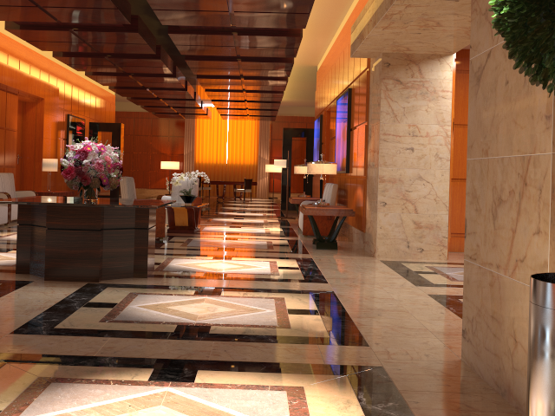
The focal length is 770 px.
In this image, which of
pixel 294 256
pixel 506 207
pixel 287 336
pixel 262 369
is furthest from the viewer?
pixel 294 256

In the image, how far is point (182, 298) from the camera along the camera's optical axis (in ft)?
21.3

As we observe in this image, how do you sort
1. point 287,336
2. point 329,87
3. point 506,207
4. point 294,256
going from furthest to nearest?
point 329,87 > point 294,256 > point 287,336 > point 506,207

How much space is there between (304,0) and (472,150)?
5.63 meters

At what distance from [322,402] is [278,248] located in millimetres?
7526

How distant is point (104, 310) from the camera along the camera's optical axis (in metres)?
5.80

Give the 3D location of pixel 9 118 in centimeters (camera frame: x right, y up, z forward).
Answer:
(-574, 191, 1610)

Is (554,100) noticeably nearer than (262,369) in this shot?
Yes

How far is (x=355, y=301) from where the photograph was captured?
6.70 meters

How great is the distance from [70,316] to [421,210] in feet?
19.5

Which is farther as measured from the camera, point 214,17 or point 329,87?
point 329,87

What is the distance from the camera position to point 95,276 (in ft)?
23.7

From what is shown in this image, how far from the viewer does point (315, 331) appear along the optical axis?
534cm

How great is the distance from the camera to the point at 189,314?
19.0 feet

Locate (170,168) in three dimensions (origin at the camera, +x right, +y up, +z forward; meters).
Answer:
(-4.71, 1.74, 33.60)

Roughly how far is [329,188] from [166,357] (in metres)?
9.38

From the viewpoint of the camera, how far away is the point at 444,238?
10.3 metres

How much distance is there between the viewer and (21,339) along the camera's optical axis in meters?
4.73

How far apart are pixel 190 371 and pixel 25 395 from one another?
91cm

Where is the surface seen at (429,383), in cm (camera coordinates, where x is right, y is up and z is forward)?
(79, -91, 411)

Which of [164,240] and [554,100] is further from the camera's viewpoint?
[164,240]

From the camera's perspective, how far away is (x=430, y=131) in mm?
10275

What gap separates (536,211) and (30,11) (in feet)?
29.5
